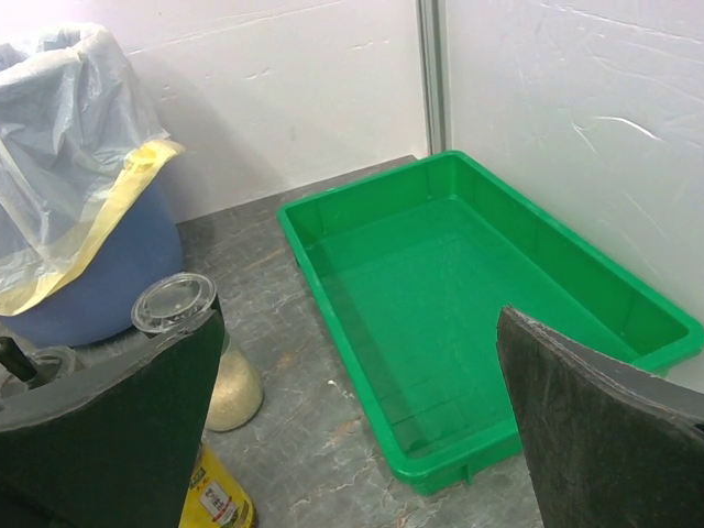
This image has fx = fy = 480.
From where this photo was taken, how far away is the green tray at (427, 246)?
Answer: 0.559 m
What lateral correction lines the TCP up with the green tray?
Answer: 0.079 m right
